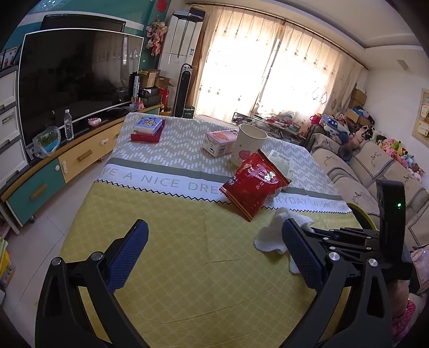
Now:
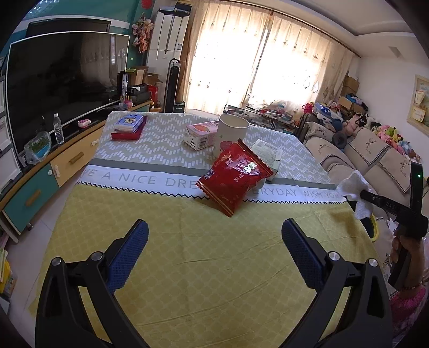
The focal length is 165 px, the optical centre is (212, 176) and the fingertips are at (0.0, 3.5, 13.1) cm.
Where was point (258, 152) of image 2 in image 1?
[274, 163]
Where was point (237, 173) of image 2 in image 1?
[258, 181]
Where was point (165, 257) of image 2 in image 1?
[191, 257]
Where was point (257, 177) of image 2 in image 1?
[275, 186]
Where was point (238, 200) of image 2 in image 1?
[258, 207]
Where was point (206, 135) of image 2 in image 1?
[225, 143]
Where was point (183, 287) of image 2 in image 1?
[209, 285]
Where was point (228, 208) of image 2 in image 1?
[248, 213]
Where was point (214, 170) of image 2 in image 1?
[237, 178]
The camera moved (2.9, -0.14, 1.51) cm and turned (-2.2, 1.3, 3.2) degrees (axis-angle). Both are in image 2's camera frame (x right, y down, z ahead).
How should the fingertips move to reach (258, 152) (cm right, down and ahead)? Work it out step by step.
Match in image 1: (274, 163)
Lens distortion: too large to triangulate
Depth ≈ 34.3 cm
Right of the camera ≈ 9.8 cm
Down from the camera ≈ -5.1 cm
From the fingertips = (right, down, depth) − fingertips = (9.8, -5.1, 34.3) − (0.0, 3.5, 13.1) = (9.8, -8.6, 21.2) cm
Between the fingers? no
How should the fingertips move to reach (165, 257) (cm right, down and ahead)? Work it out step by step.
Match in image 1: (191, 257)
Lens distortion: too large to triangulate
Depth ≈ 16.3 cm
Right of the camera ≈ -5.3 cm
Down from the camera ≈ 9.1 cm
From the fingertips = (right, down, depth) − fingertips = (-5.3, 9.1, 16.3) − (0.0, 3.5, 13.1) = (-5.3, 5.6, 3.2) cm
Between the fingers? no
